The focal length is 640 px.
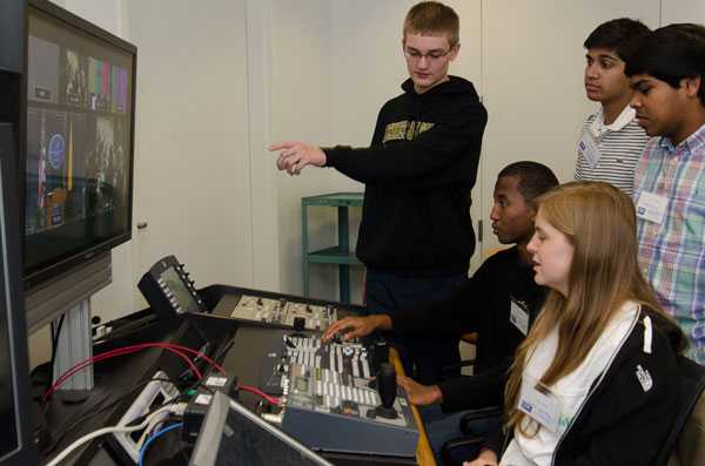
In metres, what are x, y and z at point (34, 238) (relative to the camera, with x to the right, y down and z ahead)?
(-0.47, 0.01, 0.95)

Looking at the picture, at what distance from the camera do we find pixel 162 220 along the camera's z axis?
8.46ft

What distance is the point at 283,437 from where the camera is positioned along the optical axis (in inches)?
29.0

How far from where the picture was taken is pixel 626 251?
1.27 meters

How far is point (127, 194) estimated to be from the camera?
4.71 ft

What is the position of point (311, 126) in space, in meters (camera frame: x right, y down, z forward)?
(-0.22, -0.59, 3.53)

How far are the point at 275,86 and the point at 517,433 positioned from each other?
2.23 meters

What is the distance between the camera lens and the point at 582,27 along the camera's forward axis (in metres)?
3.25

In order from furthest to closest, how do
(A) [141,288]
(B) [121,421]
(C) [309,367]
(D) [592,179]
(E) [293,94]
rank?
(E) [293,94]
(D) [592,179]
(A) [141,288]
(C) [309,367]
(B) [121,421]

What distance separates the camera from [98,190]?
4.03ft

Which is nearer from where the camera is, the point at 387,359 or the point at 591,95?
the point at 387,359

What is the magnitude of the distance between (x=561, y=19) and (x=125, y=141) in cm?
261

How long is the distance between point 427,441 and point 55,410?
662 mm

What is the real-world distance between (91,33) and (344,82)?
2670mm

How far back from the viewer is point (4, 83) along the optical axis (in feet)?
2.40

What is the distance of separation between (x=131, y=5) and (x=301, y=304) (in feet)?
4.46

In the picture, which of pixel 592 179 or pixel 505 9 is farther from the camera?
pixel 505 9

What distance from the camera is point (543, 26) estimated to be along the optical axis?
10.8ft

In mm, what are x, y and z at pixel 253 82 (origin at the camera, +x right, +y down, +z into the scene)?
(-478, -723, 3092)

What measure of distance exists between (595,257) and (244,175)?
2.16m

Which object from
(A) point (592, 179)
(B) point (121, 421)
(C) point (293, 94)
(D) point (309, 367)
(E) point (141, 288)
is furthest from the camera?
(C) point (293, 94)

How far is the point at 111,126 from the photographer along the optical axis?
50.1 inches

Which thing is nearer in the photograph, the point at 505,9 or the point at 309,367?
the point at 309,367
